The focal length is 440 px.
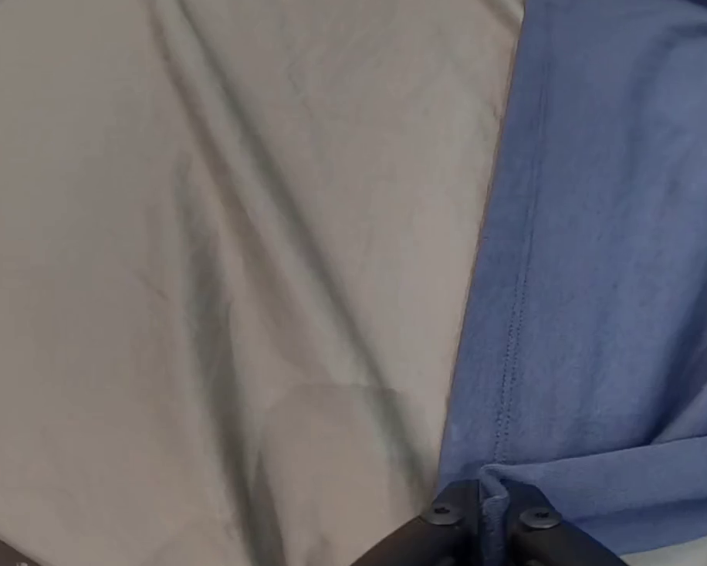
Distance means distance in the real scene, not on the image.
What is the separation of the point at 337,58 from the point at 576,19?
0.167 m

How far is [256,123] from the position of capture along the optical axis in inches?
8.07

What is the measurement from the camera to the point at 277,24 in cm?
25.0

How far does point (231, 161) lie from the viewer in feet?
0.635

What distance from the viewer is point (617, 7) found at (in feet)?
0.810

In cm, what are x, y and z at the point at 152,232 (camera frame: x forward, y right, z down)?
(18.4, -8.9, -2.1)

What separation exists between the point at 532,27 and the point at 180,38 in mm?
228

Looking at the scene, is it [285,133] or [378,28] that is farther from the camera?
[378,28]

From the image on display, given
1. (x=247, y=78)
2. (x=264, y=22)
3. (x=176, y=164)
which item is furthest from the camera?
(x=264, y=22)

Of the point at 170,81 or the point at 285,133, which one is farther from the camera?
the point at 170,81

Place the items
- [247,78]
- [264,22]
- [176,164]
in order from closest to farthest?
[176,164]
[247,78]
[264,22]

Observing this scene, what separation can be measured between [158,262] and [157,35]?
18.4 centimetres

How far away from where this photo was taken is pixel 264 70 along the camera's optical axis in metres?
0.225

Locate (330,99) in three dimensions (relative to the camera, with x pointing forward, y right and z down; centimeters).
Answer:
(21.1, -1.6, -9.0)

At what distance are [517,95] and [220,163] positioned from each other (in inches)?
5.95

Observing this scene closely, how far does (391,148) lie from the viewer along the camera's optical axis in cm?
19.5

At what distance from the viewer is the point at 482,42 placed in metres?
0.230

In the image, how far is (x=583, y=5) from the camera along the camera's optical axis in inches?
9.81

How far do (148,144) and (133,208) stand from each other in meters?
0.038

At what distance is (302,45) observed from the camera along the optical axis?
0.235m

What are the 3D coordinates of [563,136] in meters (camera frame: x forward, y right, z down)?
(0.191, 0.099, -0.074)

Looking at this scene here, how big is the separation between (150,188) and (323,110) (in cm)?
8.9
